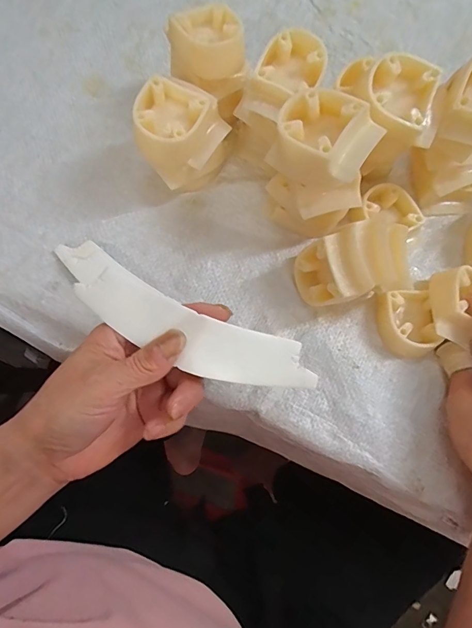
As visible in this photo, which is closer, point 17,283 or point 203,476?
point 17,283

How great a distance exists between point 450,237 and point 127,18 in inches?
14.43

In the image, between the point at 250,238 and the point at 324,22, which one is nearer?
the point at 250,238

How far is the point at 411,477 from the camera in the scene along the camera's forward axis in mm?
291

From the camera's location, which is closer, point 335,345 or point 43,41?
point 335,345

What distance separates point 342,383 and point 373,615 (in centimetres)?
28.4

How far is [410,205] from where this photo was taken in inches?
12.76

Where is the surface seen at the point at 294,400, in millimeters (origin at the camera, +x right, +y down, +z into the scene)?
(44, 66, 298)

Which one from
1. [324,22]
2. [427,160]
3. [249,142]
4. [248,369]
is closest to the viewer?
[248,369]

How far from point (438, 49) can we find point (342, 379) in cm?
35.1

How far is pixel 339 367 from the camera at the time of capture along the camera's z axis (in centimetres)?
30.1

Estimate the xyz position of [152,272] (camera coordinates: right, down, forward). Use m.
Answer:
(-0.067, -0.033, 0.316)

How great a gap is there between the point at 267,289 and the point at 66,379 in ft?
0.55

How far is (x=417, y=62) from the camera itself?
0.855 ft

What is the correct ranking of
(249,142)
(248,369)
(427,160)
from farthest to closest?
(249,142) > (427,160) > (248,369)

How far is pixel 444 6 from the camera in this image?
40.6cm

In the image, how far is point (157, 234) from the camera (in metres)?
0.32

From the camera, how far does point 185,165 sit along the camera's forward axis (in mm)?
296

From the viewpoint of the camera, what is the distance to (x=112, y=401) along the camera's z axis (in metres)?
0.21

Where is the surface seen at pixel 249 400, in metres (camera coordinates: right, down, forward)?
(0.010, 0.065, 0.297)

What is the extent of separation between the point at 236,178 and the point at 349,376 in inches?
7.50

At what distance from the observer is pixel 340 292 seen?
0.896 feet

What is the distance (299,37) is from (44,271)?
0.837 ft
